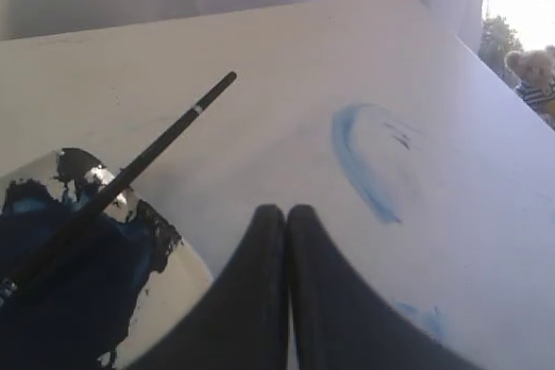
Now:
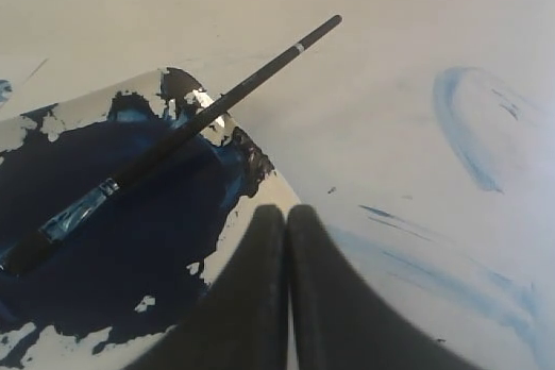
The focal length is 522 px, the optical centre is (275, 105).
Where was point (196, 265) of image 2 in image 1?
[107, 355]
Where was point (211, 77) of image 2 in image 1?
[110, 150]
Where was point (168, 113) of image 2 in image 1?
[68, 195]
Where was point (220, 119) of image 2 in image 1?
[122, 195]
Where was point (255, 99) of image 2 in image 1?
[160, 165]
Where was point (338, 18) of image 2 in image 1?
[233, 75]
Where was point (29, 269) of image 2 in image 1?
out of view
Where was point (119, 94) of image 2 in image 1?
[13, 183]
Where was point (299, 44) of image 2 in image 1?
[197, 105]
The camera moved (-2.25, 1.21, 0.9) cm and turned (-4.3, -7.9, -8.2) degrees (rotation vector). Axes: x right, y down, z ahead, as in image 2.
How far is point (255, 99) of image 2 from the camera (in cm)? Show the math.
Same point in image 1: (160, 165)
Lens distortion: small
With the camera's turn undone = (160, 165) rotated by (4.3, 7.9, 8.2) degrees = (229, 113)
Disparity in x = 229 - 255 = -26 px
Pixels from centre = 229 - 275 = -46 px
Depth = (focal length * move right - pixels from centre * move ahead) / disparity = (522 * (-2.25) - (-46) * 0.9) / (-26) = (-1174.5 - (-41.4)) / (-26) = -1133.1 / (-26) = 43.6 cm
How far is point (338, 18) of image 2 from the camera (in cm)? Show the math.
Same point in image 1: (233, 75)
Lens distortion: small
With the camera's turn undone = (233, 75) rotated by (4.3, 7.9, 8.2) degrees = (312, 35)
Disparity in x = 312 - 338 = -26 px
Pixels from centre = 312 - 275 = 37 px
Depth = (focal length * move right - pixels from centre * move ahead) / disparity = (522 * (-2.25) - 37 * 0.9) / (-26) = (-1174.5 - 33.3) / (-26) = -1207.8 / (-26) = 46.5 cm
